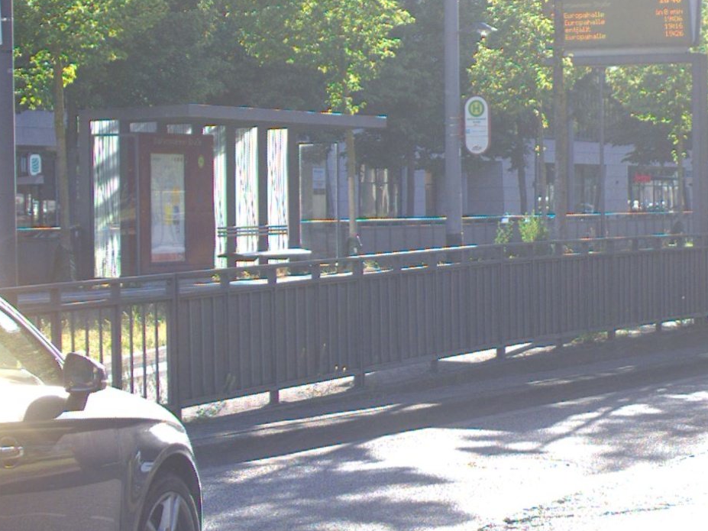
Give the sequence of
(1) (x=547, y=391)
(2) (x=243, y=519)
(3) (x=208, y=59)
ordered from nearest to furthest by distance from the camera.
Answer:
(2) (x=243, y=519) → (1) (x=547, y=391) → (3) (x=208, y=59)

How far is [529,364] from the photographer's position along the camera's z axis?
21495mm

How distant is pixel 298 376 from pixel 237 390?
0.88 meters

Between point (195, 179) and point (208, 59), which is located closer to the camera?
point (195, 179)

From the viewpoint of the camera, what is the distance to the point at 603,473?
51.5 feet

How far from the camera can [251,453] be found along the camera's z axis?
1585 cm

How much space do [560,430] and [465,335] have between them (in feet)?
8.12

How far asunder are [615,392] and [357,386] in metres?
3.20

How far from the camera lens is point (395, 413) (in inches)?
699

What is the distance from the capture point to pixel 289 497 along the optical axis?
1418 cm

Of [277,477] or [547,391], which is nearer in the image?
[277,477]

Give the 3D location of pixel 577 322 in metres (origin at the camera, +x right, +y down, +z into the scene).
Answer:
(1.96, 0.49, 22.97)

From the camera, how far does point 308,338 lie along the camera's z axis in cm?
1814

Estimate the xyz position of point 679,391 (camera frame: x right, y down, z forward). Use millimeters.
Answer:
(2804, 1080, 22490)

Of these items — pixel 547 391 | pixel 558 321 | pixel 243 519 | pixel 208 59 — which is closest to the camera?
pixel 243 519

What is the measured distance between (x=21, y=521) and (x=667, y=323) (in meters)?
17.8

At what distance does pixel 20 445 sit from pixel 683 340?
17.7 m

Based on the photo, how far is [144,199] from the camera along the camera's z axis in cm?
4131

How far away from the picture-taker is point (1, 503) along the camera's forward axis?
308 inches

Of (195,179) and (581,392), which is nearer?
(581,392)

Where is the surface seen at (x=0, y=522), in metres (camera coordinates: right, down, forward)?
(-1.04, 0.75, 7.80)

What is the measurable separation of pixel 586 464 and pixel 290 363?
2696mm

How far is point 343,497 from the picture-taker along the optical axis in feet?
46.3
